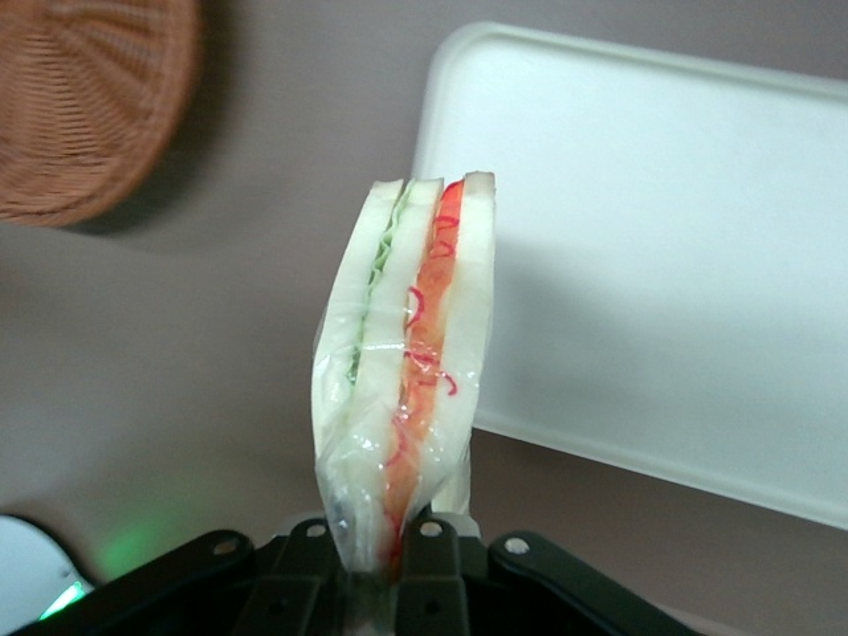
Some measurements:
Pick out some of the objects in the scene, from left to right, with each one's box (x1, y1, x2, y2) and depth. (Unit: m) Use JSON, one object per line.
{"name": "brown wicker basket", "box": [0, 0, 199, 225], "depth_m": 0.366}
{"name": "white plastic tray", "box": [415, 24, 848, 529], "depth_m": 0.332}

